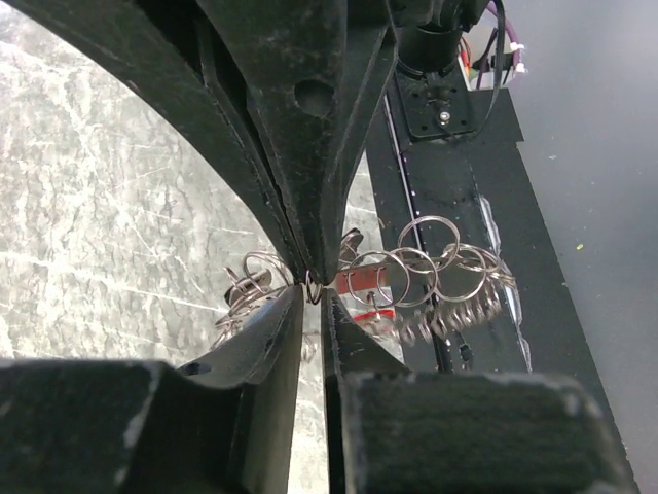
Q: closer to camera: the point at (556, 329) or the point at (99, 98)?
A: The point at (556, 329).
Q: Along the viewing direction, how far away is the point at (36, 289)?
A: Approx. 14.6 in.
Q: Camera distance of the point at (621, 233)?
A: Approx. 14.4 in.
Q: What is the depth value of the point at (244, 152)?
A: Approx. 3.5 in.
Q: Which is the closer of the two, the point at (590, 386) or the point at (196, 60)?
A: The point at (196, 60).
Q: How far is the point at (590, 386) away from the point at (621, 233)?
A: Approx. 5.7 in.
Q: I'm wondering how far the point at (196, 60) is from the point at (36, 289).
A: Approx. 15.6 in.
